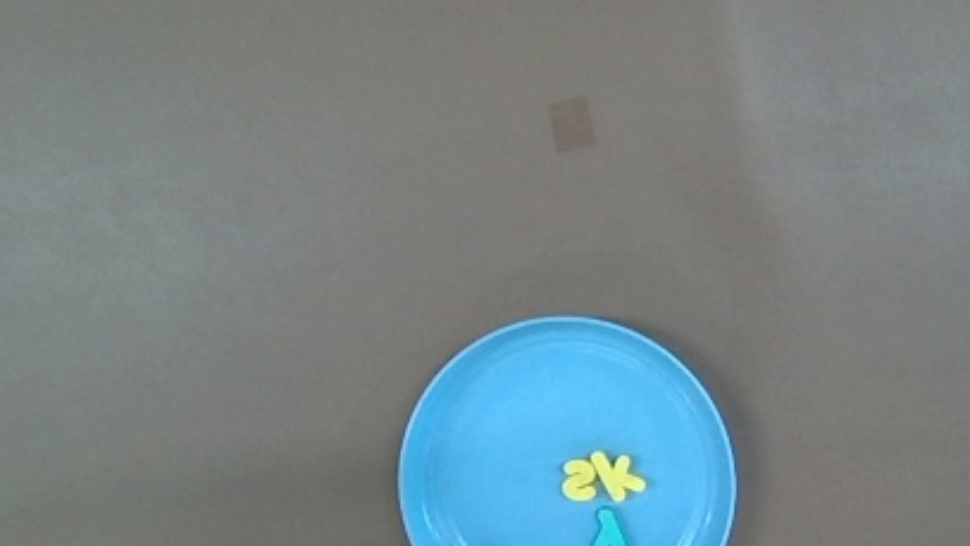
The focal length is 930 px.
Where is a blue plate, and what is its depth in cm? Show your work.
Location: (525, 427)
Edges: (399, 484), (735, 484)
Span in pixels = 735 - 399 = 336 px
Real span ≈ 19.7 cm
Depth = focal length * real span / span in pixels = 930 * 19.7 / 336 = 54.5 cm
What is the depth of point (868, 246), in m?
0.537
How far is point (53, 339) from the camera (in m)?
0.580
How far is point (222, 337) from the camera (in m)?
0.572
